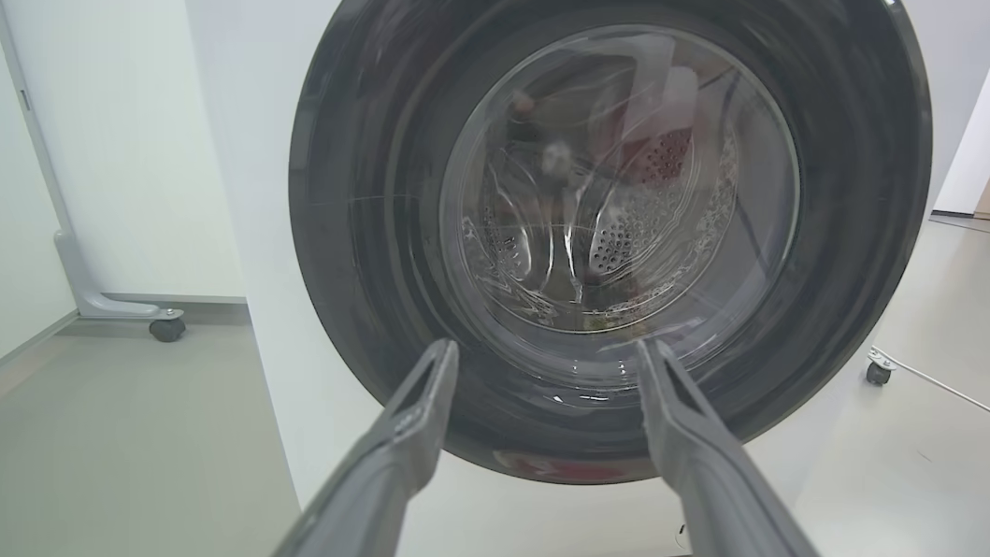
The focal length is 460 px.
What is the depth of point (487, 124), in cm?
33.3
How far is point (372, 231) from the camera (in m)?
0.336
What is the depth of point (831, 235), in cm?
38.7
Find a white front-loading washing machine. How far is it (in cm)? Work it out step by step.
Location: (557, 170)
Opposite edges: (246, 281), (896, 281)
Size in pixels = 896 - 246 = 650 px
Physical size ~ 55.6 cm
Distance = focal length * physical size / size in pixels = 460 * 55.6 / 650 = 39.3 cm
